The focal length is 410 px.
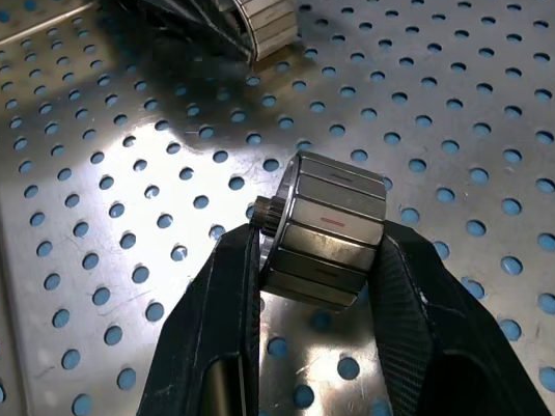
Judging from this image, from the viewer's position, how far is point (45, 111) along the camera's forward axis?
0.180 meters

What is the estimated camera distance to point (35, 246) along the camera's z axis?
14.4 cm

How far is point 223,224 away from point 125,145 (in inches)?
2.28

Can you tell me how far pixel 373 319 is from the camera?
92mm

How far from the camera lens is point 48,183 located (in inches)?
6.20

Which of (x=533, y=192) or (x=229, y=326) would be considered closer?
(x=229, y=326)

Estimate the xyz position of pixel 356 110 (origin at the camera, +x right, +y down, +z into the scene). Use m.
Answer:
(0.031, -0.039, 0.162)

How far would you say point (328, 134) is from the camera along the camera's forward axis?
0.158 meters

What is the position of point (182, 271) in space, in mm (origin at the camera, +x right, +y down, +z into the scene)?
(-31, 21, 134)

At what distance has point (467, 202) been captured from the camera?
13.7cm

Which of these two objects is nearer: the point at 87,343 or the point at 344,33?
the point at 87,343

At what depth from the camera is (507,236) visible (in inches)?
5.13

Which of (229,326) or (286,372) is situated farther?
(286,372)

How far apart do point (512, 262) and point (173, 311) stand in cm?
10.4

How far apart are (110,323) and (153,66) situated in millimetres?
117

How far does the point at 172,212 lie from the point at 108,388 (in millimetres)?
59

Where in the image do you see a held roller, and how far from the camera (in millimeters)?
(327, 229), 88 millimeters

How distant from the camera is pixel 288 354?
4.63 inches
